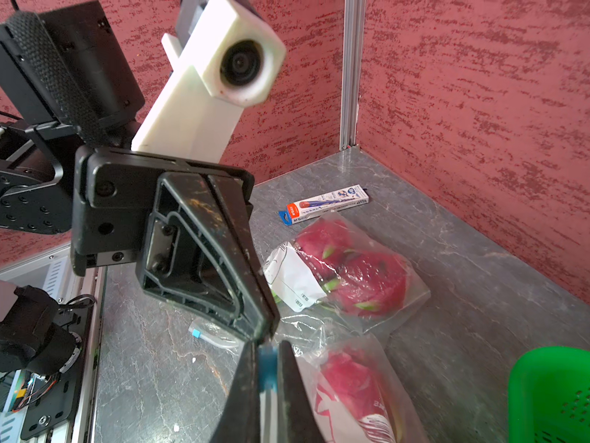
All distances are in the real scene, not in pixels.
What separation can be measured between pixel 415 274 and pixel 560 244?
254 millimetres

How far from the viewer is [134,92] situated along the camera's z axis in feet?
0.509

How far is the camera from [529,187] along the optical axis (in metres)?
0.427

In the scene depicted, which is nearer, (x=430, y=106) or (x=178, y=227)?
(x=178, y=227)

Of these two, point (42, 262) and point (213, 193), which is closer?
point (213, 193)

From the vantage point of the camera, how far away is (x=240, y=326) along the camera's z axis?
103 mm

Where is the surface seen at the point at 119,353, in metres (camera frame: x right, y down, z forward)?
(-0.301, 0.209, 0.396)

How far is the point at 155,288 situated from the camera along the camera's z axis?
128 mm

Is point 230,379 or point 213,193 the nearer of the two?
point 213,193

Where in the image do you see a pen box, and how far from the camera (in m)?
(326, 203), 0.582 m

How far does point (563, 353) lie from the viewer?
0.916ft

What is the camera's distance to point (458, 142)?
1.642ft

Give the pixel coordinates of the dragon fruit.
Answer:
(353,383)

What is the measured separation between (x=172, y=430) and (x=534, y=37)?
0.684 m

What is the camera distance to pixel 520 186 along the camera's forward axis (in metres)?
0.437

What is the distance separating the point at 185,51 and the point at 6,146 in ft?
0.594

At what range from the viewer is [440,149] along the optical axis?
540 millimetres

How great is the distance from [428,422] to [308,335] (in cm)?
17.0

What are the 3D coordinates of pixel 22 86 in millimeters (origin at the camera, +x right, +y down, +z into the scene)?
(-164, -76, 131)
